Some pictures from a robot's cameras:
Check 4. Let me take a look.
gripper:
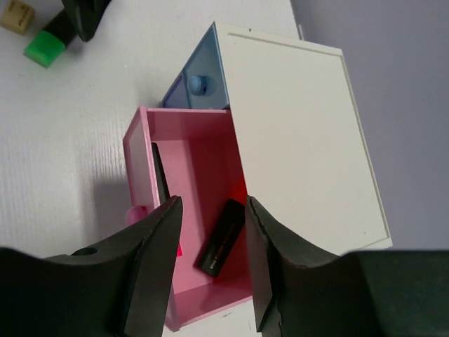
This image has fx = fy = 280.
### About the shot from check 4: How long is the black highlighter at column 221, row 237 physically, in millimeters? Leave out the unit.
74

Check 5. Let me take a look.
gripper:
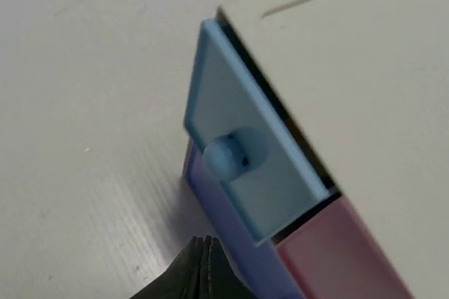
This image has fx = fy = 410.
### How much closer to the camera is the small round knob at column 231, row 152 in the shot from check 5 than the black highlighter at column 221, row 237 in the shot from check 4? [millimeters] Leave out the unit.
98

